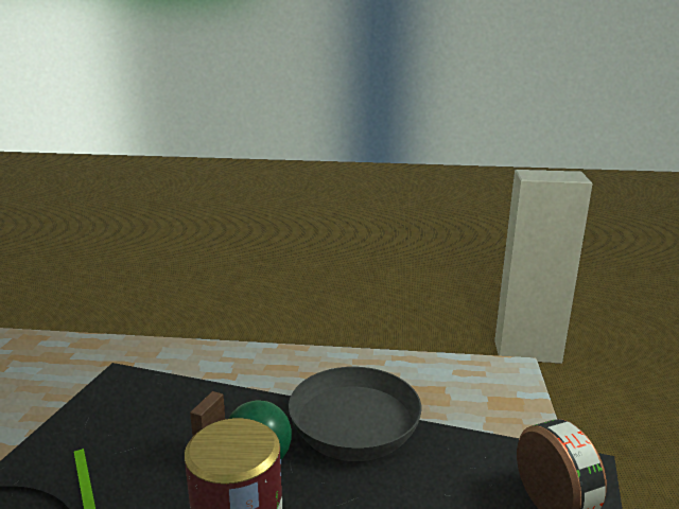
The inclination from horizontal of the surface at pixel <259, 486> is 90 deg.
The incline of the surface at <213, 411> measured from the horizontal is 89 deg.
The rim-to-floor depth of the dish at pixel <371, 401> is 2.1 centimetres.
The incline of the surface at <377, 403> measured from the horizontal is 0 deg.
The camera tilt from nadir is 67 deg.
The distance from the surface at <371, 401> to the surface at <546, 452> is 22.0 centimetres.
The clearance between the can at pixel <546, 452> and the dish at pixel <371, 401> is 10.2 centimetres.
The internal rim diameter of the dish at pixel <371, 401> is 13.9 centimetres.
